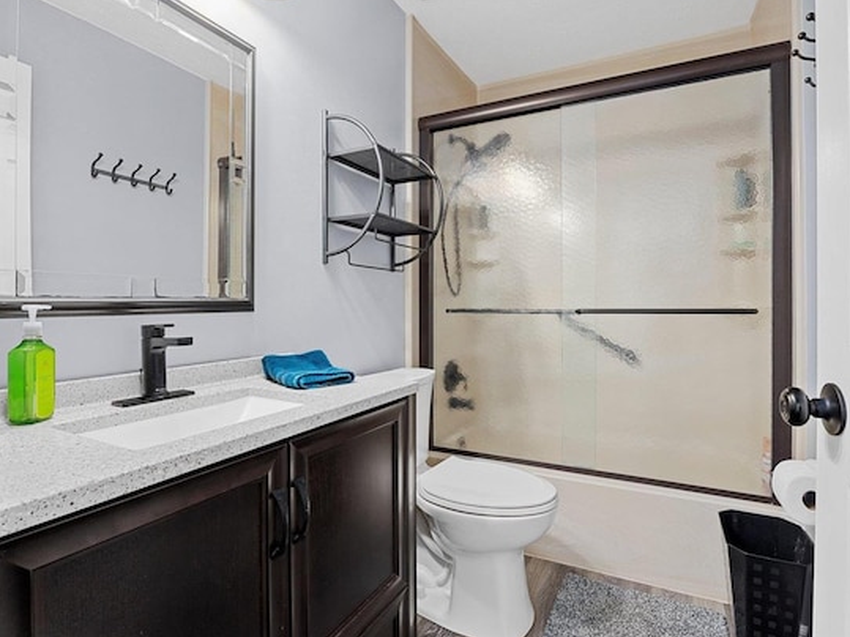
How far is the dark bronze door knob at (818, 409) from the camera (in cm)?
68.9
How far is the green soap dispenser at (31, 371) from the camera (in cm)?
89.0
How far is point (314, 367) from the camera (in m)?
1.413
